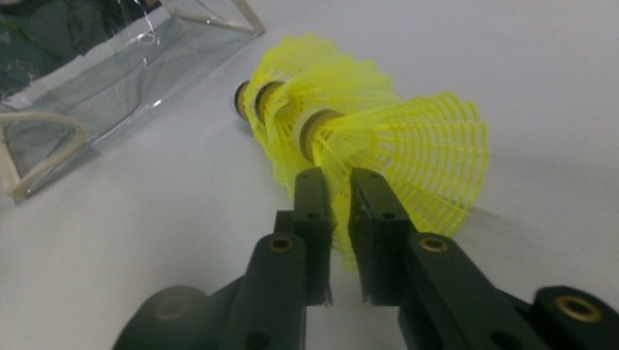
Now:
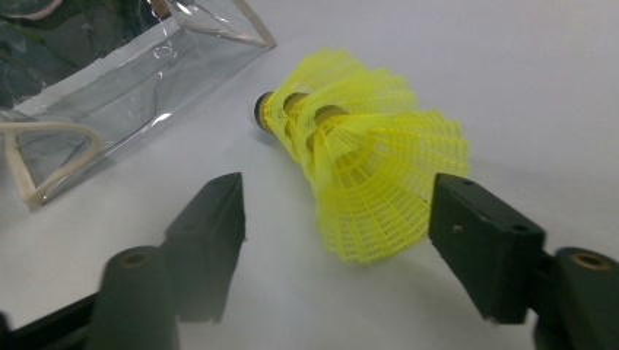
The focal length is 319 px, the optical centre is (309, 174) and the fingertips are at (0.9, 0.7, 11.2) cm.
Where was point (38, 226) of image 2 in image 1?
[23, 220]
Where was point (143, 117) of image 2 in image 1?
[129, 108]
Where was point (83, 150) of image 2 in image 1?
[69, 141]
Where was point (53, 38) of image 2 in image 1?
[30, 26]
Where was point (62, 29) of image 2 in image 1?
[38, 16]
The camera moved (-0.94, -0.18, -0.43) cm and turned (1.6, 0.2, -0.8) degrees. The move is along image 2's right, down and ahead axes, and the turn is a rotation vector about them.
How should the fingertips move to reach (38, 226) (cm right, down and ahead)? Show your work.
Same point in image 1: (23, 220)
Lens distortion: small
Without the rotation = (23, 220) rotated by (-1.6, -0.2, 0.8) degrees = (19, 225)
Shift in x = 19 - 38 = -19 px
Pixels from centre = 19 - 309 = -290 px
Depth = (focal length * move right - pixels from centre * move ahead) / shift = (319 * (-0.94) - (-290) * (-0.43)) / (-19) = (-299.86 - 124.7) / (-19) = -424.56 / (-19) = 22.3 cm
Right of the camera ~ -19.1 cm
Down from the camera ~ 3.7 cm
Offset = (right, down, depth) - fingertips = (-19.1, 3.7, 22.3) - (0.9, 0.7, 11.2) = (-20.0, 3.0, 11.1) cm
Between the fingers? no
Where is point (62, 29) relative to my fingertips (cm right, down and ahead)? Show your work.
Same point in image 1: (38, 16)
Lens distortion: small
Without the rotation = (38, 16) rotated by (-1.6, -0.2, 0.8) degrees = (42, 23)
Shift in x = 42 - 62 = -20 px
Pixels from centre = 42 - 309 = -267 px
Depth = (focal length * move right - pixels from centre * move ahead) / shift = (319 * (-0.94) - (-267) * (-0.43)) / (-20) = (-299.86 - 114.81) / (-20) = -414.67 / (-20) = 20.7 cm
Right of the camera ~ -16.2 cm
Down from the camera ~ -9.6 cm
Offset = (right, down, depth) - fingertips = (-16.2, -9.6, 20.7) - (0.9, 0.7, 11.2) = (-17.1, -10.3, 9.5) cm
Between the fingers? no
